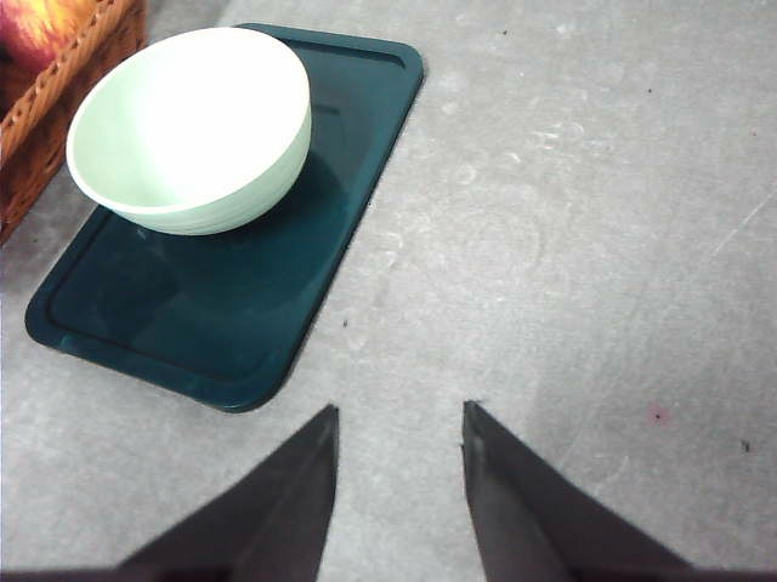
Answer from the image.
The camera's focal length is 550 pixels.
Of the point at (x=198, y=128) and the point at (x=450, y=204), the point at (x=198, y=128) is higher.
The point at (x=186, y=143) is 19 mm above the work surface.
